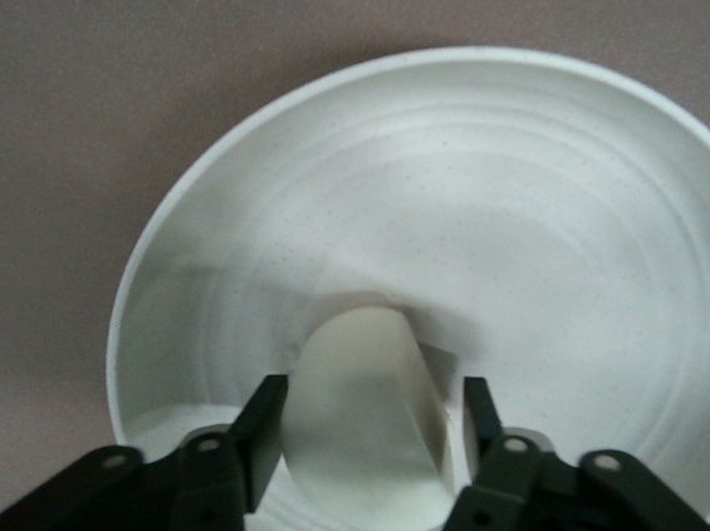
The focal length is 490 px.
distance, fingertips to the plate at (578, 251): 87 millimetres
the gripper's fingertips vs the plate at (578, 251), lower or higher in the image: lower
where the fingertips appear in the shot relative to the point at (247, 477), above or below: above
